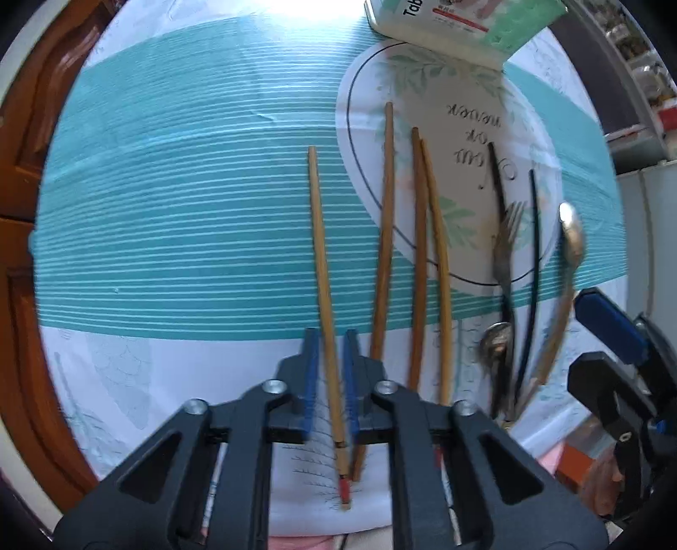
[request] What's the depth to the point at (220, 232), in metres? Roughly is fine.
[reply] 0.12 metres.
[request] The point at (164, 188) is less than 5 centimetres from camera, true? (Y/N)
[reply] N.
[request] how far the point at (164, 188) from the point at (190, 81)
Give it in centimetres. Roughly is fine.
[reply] 8 centimetres.
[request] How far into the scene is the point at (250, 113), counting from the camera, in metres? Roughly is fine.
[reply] 0.12 metres.
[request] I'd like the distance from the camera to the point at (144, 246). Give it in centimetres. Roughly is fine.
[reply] 12 centimetres.
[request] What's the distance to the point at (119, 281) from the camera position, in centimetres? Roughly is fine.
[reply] 11 centimetres.
